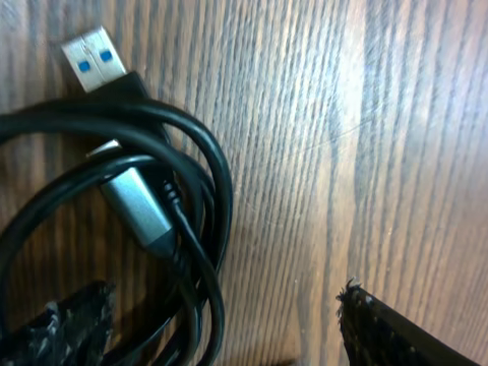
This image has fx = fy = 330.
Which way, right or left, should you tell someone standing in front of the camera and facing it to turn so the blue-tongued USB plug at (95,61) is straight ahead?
right
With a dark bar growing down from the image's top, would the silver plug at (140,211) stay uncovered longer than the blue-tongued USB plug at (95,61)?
yes
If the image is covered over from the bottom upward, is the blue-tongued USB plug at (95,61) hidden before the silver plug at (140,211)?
no
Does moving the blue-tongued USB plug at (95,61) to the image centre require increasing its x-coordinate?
yes
